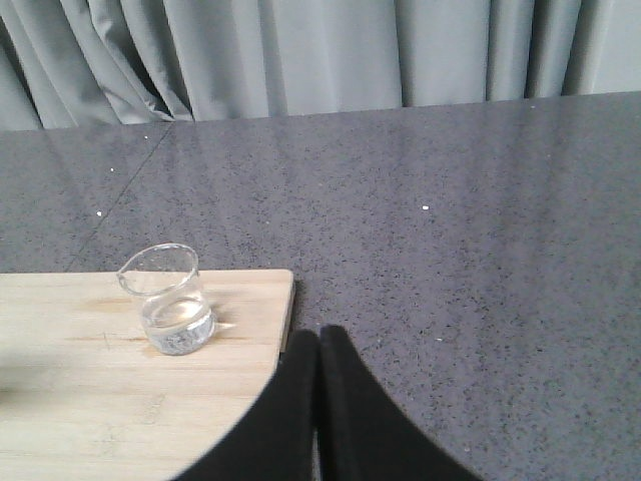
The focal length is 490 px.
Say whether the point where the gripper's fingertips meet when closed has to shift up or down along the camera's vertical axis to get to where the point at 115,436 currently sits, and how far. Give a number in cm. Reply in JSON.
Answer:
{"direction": "down", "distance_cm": 8.7}

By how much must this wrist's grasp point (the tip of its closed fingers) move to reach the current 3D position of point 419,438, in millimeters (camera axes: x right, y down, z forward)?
(13, -2, -46)

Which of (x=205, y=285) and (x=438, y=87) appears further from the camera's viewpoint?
(x=438, y=87)

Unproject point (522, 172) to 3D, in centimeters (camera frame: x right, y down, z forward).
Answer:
(20.3, -5.8, 50.5)

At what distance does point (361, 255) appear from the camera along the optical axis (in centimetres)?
42.4

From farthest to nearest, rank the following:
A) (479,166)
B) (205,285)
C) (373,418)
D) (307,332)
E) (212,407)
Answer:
(479,166) → (205,285) → (212,407) → (307,332) → (373,418)

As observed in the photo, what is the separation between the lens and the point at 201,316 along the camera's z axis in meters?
0.327

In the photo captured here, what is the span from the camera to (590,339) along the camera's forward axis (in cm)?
33.0

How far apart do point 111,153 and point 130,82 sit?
0.103m

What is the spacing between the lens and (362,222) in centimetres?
46.2

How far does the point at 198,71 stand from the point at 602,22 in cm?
50.5

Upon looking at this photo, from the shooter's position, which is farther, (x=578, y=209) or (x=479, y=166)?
(x=479, y=166)

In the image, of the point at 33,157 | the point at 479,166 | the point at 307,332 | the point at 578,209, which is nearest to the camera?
the point at 307,332

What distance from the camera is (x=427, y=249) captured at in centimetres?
42.2

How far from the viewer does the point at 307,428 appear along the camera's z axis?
0.244 feet

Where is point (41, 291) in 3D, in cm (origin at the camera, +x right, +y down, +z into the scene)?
(-22.8, 4.9, 39.9)

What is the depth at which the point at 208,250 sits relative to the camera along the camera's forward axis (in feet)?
1.476

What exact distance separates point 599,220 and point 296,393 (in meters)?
0.424

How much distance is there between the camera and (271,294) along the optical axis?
0.370 m

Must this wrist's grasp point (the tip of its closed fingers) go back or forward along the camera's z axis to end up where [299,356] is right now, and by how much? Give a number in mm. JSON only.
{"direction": "back", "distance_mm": 20}

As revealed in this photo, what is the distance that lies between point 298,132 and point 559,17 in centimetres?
34.4

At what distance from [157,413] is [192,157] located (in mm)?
372

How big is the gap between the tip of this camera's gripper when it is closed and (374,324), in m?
0.246

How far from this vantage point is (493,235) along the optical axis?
1.401 ft

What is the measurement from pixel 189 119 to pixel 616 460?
62.3 centimetres

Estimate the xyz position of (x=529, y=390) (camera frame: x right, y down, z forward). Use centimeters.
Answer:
(12.6, 9.9, 30.4)
